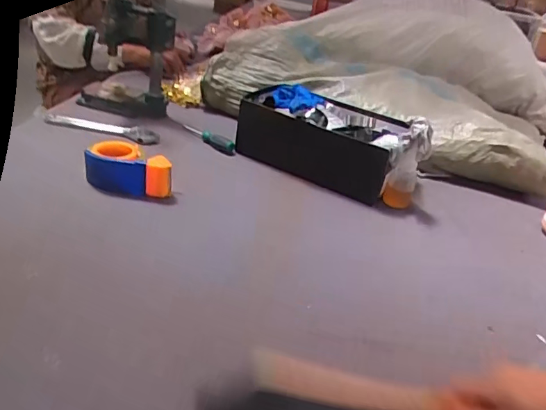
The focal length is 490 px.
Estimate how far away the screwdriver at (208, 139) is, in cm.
116.6
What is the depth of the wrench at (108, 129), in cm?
111.6
